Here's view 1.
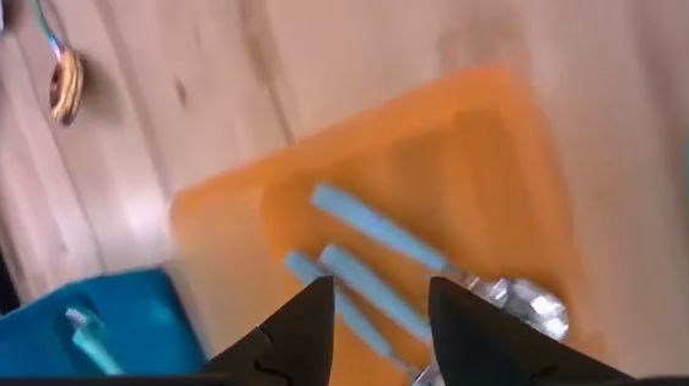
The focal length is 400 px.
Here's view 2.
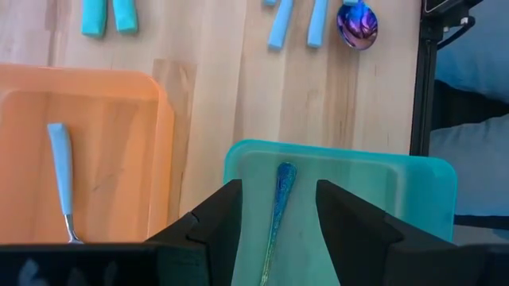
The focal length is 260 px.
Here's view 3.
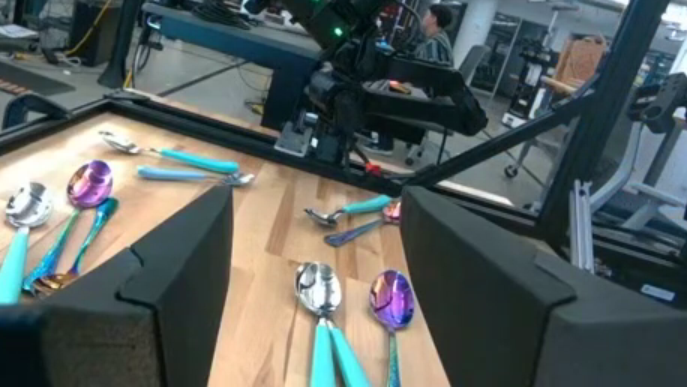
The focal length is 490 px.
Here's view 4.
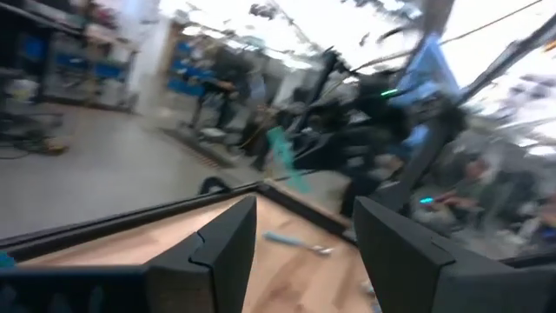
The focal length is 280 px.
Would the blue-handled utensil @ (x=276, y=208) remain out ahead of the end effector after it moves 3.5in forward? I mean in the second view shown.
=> Yes.
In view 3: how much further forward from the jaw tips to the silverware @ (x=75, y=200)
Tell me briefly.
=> 13.2in ahead.
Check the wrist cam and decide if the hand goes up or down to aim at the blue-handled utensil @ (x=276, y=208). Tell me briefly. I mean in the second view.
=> In the picture, down.
